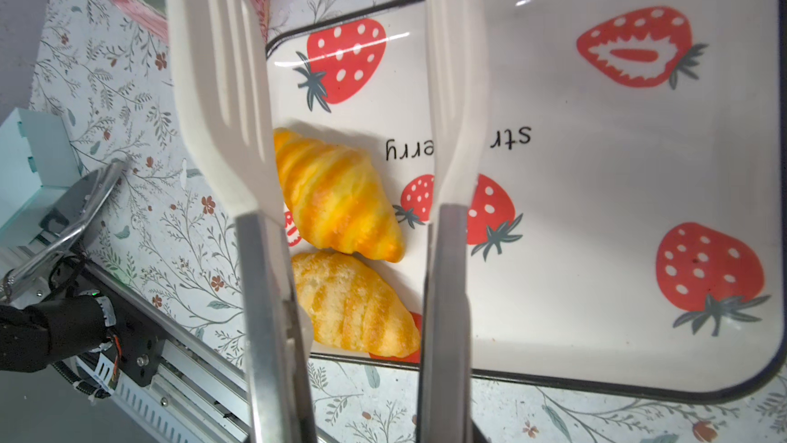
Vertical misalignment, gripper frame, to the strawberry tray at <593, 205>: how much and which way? The TCP, moving up or down in the tool frame to center on the strawberry tray at <593, 205>, needs to go 1.2 cm up.
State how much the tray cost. I can't tell the tray's price from a photo.
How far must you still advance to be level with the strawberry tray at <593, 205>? In the pointing direction, the distance still to close between the jaws and the strawberry tray at <593, 205> is 12.7 cm.
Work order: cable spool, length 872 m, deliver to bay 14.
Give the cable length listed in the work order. 872 m
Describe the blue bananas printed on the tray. The fruit printed on the tray are red strawberries, not blue bananas.
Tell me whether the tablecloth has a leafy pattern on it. Yes, it does.
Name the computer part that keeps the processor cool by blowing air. The cooling fan
